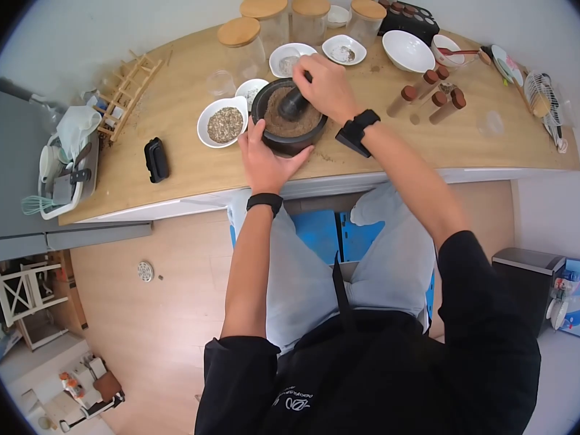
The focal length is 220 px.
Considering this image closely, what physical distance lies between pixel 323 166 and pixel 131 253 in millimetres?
1493

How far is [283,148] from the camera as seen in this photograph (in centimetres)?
40.7

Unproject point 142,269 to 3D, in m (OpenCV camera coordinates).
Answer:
(-1.025, 0.358, 1.262)

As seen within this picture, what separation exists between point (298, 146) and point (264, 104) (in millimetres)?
106

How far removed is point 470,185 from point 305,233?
1039mm

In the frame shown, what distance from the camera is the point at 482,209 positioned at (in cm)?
110.9

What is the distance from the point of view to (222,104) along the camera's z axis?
0.416m

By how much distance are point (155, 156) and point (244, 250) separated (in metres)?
0.361

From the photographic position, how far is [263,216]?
36.9 centimetres

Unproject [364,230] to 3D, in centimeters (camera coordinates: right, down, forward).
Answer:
(33.9, 5.8, 98.1)

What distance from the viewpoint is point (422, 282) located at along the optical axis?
1.523 feet

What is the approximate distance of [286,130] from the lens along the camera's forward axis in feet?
1.261

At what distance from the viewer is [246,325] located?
10.07 inches

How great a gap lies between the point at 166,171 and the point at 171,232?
926mm

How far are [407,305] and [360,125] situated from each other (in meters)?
0.420

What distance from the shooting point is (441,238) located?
0.843 ft

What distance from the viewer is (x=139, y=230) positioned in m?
1.232

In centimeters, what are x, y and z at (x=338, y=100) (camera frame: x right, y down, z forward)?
(6.9, -17.3, 29.1)
